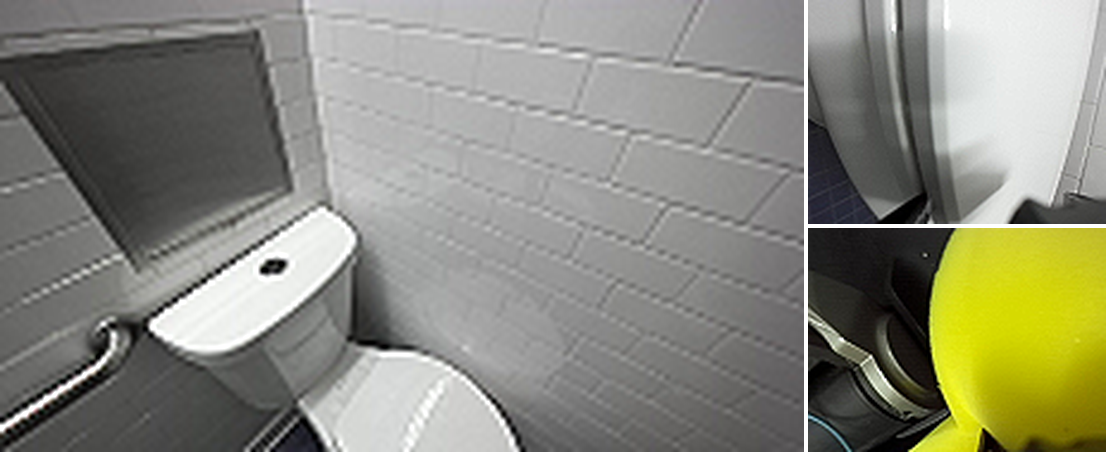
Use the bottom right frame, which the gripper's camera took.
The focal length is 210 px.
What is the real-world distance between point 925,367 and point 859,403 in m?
0.069

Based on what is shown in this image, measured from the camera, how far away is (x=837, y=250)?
322mm

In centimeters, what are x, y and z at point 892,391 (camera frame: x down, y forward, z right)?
(4.5, 18.5, -5.6)

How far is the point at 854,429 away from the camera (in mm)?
211

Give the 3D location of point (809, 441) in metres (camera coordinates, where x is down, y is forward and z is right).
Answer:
(0.108, 0.230, -0.158)

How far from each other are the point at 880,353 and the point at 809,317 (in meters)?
0.060

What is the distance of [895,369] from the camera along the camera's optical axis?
0.615ft

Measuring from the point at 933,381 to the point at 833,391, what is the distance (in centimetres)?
9.5

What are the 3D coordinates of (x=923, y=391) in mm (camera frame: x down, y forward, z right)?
(48, 196, -31)

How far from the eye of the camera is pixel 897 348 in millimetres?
200

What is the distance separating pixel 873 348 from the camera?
18.6 centimetres

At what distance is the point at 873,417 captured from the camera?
0.202 meters

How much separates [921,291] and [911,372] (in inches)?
4.27

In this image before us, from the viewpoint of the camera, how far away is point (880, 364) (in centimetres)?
18.3

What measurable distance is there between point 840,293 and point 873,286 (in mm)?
105

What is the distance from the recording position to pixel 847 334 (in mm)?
176

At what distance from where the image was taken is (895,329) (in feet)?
0.702

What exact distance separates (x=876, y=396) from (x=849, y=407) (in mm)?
33
